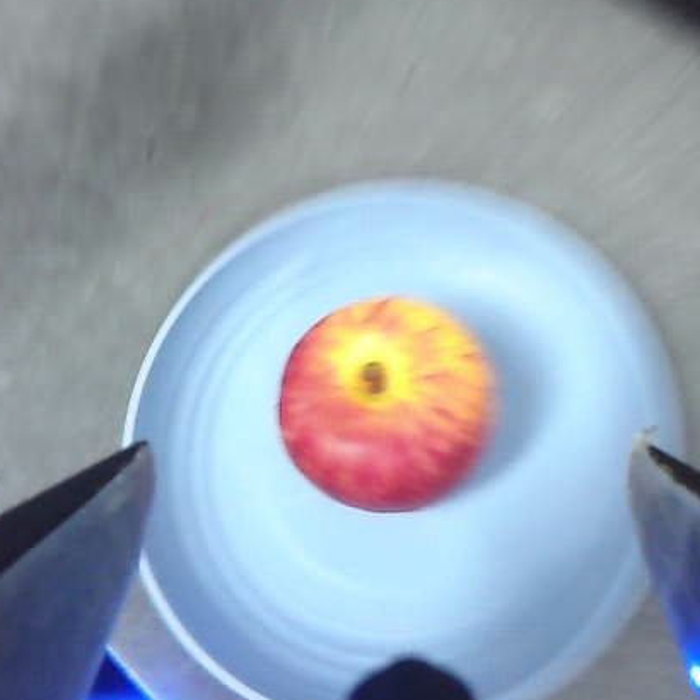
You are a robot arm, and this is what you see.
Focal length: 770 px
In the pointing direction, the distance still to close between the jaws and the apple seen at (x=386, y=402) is 9.7 centimetres.
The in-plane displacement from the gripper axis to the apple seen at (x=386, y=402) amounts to 0.4 centimetres left and 4.0 centimetres down.
